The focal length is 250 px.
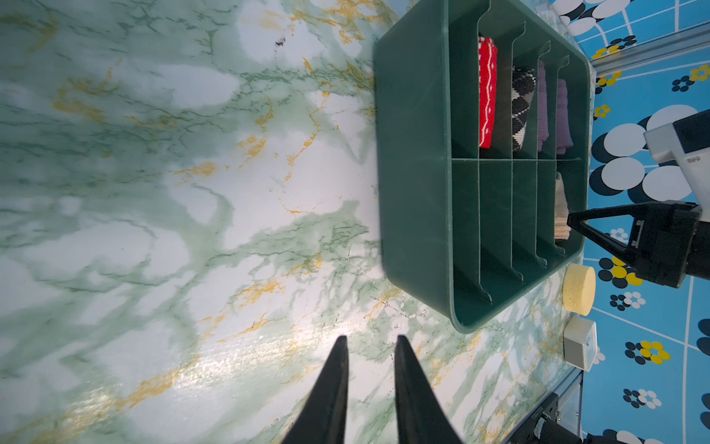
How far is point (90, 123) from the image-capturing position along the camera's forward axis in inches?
4.80

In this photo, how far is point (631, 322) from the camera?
24.08 inches

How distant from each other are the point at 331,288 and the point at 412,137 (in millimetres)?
131

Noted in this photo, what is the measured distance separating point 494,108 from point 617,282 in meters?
0.71

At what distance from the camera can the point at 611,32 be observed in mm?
564

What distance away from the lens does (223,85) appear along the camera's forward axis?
155 millimetres

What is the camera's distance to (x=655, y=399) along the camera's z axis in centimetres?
57.8

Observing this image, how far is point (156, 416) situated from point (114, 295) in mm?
71

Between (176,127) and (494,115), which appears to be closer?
(176,127)

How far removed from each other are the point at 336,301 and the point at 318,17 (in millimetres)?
211

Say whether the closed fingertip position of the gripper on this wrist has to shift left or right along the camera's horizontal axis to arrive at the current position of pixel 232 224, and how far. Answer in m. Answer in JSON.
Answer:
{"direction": "left", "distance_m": 0.089}

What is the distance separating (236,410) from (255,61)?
0.720ft

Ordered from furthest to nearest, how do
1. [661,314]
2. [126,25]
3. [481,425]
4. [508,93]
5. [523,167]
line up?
[661,314]
[481,425]
[523,167]
[508,93]
[126,25]

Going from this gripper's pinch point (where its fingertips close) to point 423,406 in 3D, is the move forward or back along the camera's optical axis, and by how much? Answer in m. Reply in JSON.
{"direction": "back", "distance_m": 0.029}

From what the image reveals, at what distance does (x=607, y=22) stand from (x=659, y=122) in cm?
26.2

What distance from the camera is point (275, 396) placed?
0.18 m

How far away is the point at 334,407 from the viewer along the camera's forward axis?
64mm

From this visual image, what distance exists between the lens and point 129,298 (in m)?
0.13

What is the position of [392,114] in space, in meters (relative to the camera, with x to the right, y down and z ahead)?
(0.018, -0.068, 0.201)

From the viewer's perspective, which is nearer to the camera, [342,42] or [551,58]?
[342,42]

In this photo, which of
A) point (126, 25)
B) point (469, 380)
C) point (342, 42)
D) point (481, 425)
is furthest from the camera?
point (481, 425)

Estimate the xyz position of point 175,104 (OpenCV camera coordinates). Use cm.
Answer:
(-11.1, -5.4, 14.1)

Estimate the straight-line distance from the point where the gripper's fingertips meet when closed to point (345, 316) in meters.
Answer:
0.13

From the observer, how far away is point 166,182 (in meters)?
0.14

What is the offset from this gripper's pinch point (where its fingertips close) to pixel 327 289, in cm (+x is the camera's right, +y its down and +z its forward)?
(-3.4, 1.4, 11.1)

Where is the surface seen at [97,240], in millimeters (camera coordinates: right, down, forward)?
(-138, 17, 125)
